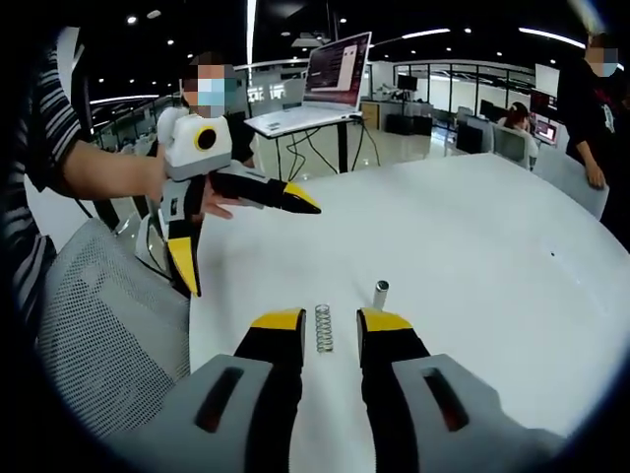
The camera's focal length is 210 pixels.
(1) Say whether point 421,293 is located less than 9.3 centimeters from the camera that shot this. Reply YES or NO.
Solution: NO
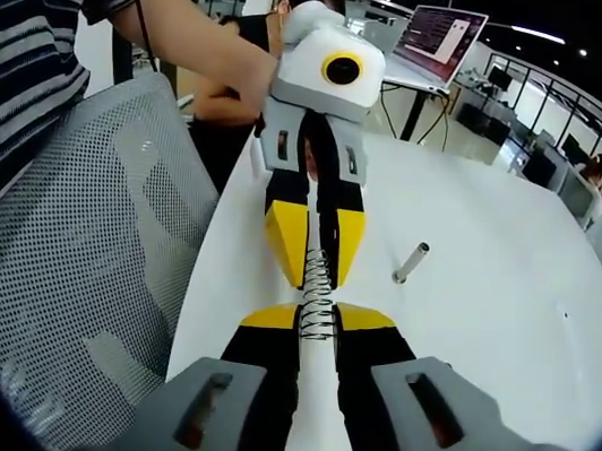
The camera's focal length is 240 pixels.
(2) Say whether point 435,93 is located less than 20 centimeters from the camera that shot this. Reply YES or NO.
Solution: NO
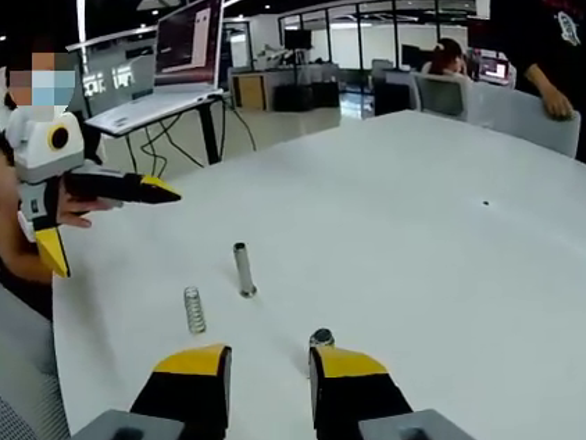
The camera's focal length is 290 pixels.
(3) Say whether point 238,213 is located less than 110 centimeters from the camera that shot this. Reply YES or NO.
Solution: YES
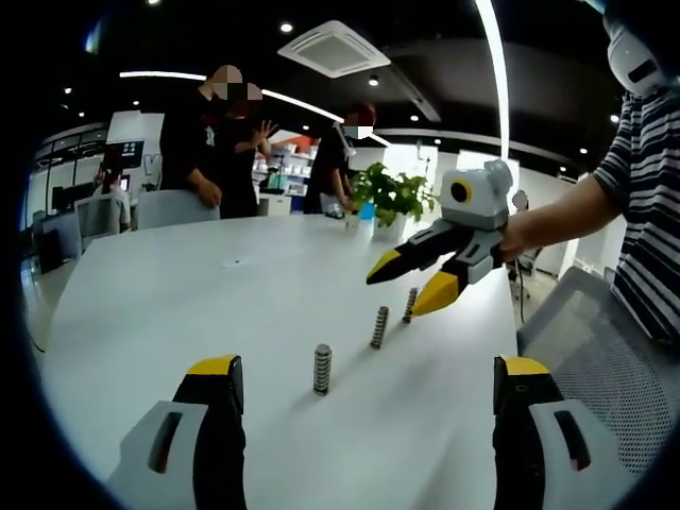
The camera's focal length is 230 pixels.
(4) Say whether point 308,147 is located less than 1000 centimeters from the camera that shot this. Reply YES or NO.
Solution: YES
